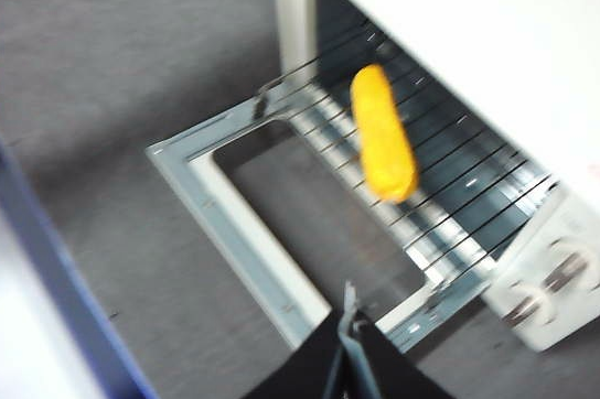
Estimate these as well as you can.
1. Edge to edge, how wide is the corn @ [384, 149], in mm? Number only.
38
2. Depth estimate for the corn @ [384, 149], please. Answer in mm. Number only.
388
